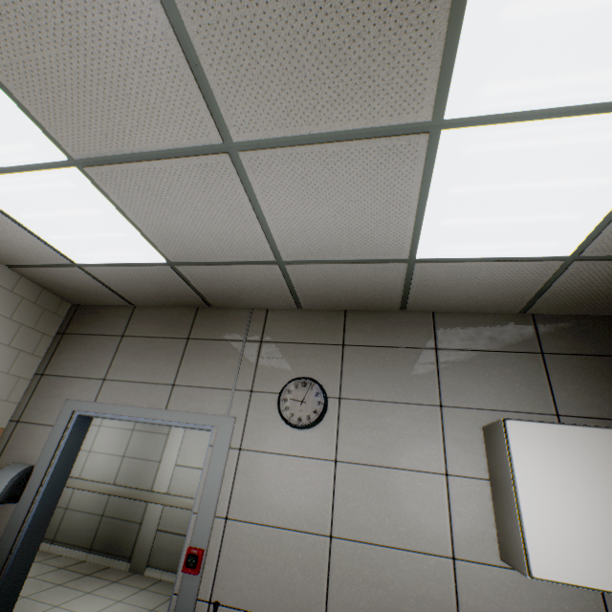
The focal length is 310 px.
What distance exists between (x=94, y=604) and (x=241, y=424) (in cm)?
370

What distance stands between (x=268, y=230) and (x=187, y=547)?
95.0 inches

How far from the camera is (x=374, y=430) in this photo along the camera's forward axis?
2471 mm

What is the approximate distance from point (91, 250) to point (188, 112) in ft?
5.89

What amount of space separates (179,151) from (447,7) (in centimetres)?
134

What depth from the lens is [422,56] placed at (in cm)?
115

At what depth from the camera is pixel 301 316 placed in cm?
310

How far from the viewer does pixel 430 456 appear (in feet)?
7.59

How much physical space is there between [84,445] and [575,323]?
26.9 feet

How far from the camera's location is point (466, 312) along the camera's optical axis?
2.79 m

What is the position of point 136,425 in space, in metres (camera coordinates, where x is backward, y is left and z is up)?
(-6.27, 3.48, -2.44)

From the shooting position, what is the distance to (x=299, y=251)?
7.54 ft

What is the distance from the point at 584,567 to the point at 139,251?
3.50 m

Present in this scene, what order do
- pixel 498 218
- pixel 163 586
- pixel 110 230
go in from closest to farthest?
pixel 498 218 → pixel 110 230 → pixel 163 586

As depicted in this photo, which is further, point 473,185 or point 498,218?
point 498,218

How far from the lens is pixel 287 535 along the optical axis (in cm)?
225

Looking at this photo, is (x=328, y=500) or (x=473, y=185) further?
(x=328, y=500)

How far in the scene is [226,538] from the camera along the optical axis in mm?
2307

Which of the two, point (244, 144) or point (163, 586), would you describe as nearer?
point (244, 144)

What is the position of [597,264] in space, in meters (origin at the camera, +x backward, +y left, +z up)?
(-2.03, -1.93, 0.28)

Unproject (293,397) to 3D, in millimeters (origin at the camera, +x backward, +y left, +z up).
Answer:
(-2666, 112, -796)

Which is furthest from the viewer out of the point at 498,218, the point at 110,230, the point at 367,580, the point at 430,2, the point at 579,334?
the point at 579,334

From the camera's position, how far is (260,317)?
318 cm
